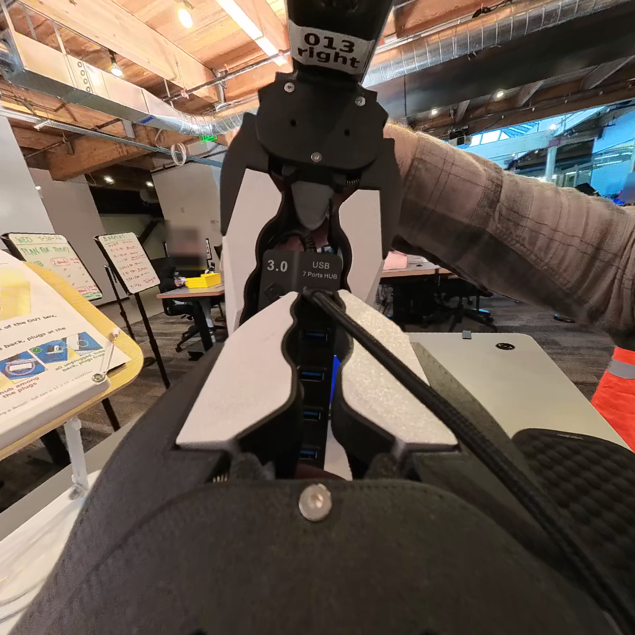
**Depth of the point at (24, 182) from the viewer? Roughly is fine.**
It's roughly 3.4 meters from the lens.

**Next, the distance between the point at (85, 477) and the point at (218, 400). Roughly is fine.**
Close to 0.4 meters.

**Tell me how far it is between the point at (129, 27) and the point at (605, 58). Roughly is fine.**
About 5.0 meters apart.

